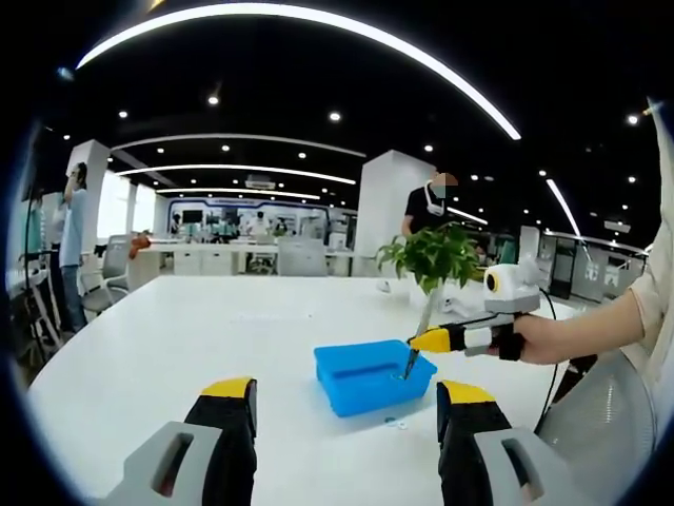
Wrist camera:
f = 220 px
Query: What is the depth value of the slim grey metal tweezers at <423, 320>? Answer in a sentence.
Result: The camera's distance to the slim grey metal tweezers at <423, 320> comes out to 0.26m.
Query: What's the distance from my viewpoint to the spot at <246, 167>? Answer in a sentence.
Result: Seen from the camera, the spot at <246, 167> lies at a depth of 4.23m.
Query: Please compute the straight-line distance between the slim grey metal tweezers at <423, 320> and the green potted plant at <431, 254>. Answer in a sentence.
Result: The distance of the slim grey metal tweezers at <423, 320> from the green potted plant at <431, 254> is about 0.50m.
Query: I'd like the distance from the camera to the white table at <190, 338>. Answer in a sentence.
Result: Looking through the camera, the white table at <190, 338> is about 0.38m away.
